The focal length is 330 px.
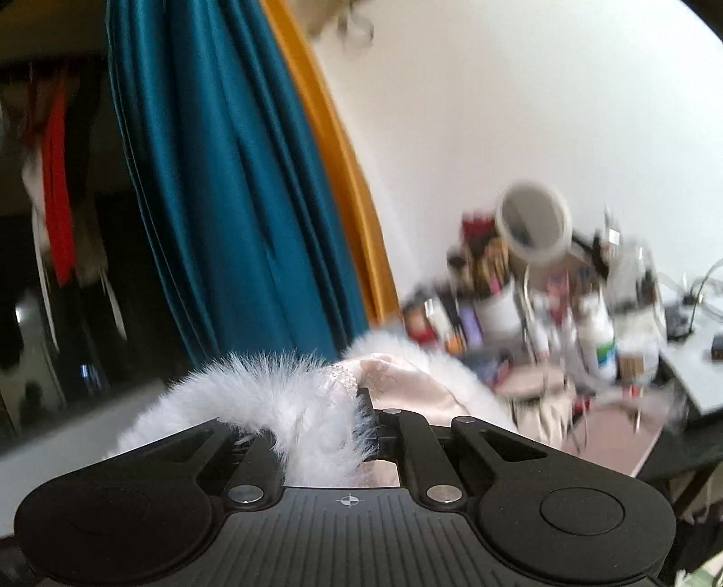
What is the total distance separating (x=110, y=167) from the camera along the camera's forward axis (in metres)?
1.18

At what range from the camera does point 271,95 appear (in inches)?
18.75

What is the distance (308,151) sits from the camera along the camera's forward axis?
537 millimetres

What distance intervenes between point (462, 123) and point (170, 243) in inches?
33.75

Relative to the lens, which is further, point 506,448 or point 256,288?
point 256,288

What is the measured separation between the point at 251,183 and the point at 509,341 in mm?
653

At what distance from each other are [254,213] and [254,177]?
0.06m

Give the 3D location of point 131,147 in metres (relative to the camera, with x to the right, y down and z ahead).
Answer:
(-0.329, -0.272, 0.418)

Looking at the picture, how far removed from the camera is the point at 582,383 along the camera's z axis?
1.936 feet

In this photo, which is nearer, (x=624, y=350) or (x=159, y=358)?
(x=624, y=350)

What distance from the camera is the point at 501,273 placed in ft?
2.62

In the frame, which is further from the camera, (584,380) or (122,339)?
(122,339)

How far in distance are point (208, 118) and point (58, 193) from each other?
71.4 cm

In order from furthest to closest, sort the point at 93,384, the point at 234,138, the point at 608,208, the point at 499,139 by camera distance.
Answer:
the point at 93,384 > the point at 499,139 > the point at 608,208 > the point at 234,138

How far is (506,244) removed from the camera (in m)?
0.81

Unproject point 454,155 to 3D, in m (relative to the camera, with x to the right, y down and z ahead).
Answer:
(0.337, -0.484, 0.891)

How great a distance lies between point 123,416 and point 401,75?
6.387 feet

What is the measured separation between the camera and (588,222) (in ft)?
2.34

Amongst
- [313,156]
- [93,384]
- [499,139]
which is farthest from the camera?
[93,384]

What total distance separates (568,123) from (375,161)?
628 millimetres

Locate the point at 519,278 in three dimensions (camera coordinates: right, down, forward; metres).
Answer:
(0.458, -0.106, 0.789)

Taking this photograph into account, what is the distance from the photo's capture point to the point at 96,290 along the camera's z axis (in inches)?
57.44

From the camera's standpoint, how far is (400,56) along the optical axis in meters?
0.87
